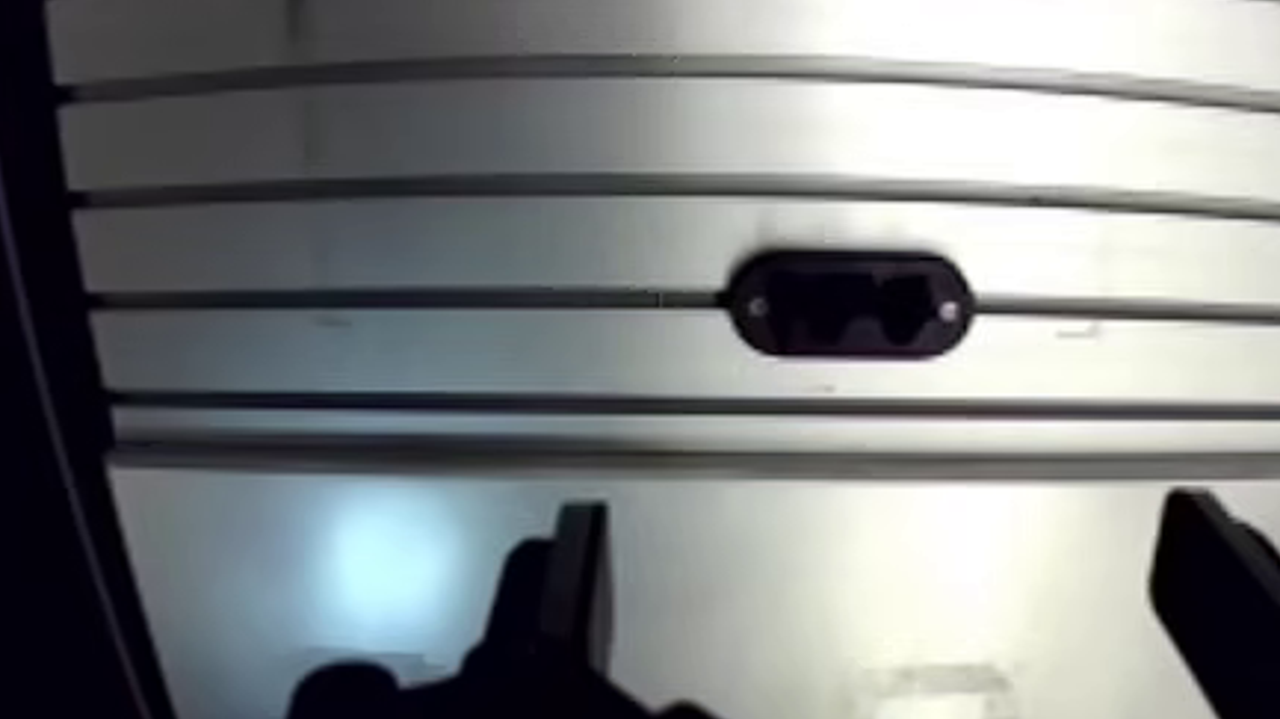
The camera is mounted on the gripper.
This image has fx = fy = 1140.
Operator: Planning a pinch grasp: is the black fixture @ (849, 303) narrower than the 2.2 cm finger gap? Yes or no?
Robot: No
Operator: What's the real length of the black fixture @ (849, 303), longest dimension? Roughly is fine. Tell me briefly.
Robot: I'd say 11 cm.
Operator: How far is the black fixture @ (849, 303) from me, looking through this camera? Roughly is fine. Tell me briefly.
Robot: Around 47 cm.
